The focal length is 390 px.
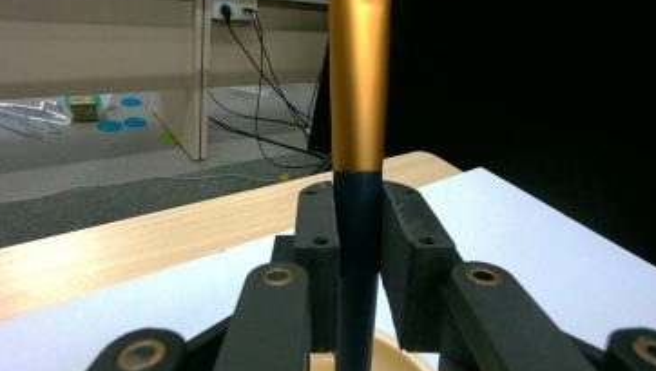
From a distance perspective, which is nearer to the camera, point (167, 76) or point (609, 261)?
point (609, 261)

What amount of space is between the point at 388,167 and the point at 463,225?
0.145 metres

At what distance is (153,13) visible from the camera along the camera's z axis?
113.1 cm

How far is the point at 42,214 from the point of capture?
115.2 cm

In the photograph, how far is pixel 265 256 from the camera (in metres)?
0.331

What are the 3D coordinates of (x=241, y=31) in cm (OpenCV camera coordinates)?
(-29.5, -52.7, 134.4)

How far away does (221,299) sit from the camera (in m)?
0.284

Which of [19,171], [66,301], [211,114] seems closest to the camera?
[66,301]

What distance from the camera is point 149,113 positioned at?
1769 mm

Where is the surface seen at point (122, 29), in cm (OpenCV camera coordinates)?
(-58.3, -44.2, 110.5)

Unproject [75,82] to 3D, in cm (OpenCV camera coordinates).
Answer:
(-72.2, -29.5, 110.9)

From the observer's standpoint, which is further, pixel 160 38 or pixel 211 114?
pixel 211 114

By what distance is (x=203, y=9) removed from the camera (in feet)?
3.951

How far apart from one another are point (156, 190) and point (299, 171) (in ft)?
1.780

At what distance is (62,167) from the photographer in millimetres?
1350

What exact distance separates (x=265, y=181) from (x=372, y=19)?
4.703ft

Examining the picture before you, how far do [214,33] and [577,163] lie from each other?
1111mm

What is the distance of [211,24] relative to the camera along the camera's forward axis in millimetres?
1274

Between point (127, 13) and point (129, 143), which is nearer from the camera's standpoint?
point (127, 13)

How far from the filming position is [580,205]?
77.3 centimetres

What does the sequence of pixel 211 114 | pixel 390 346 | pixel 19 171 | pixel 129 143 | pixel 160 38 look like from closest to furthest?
1. pixel 390 346
2. pixel 160 38
3. pixel 19 171
4. pixel 129 143
5. pixel 211 114

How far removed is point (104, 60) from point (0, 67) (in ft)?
0.786

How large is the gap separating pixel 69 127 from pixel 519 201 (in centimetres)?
169.8
